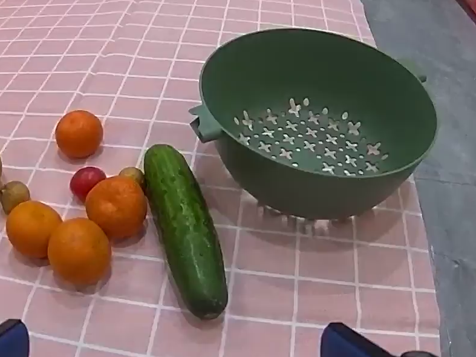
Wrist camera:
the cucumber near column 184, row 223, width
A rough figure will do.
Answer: 4 cm.
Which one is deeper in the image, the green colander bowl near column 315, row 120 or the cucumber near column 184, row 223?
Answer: The green colander bowl.
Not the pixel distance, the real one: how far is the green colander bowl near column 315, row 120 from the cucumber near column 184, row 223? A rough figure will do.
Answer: 20 cm.
